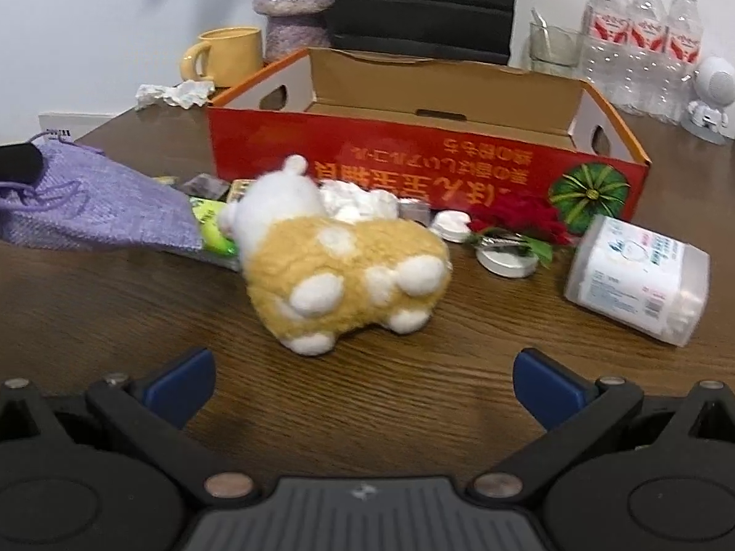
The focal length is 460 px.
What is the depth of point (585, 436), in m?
0.07
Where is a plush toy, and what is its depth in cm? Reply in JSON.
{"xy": [321, 277], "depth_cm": 20.6}
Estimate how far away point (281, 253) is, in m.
0.21
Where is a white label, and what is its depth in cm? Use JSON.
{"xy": [633, 272], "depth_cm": 22.3}
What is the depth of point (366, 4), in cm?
58.6
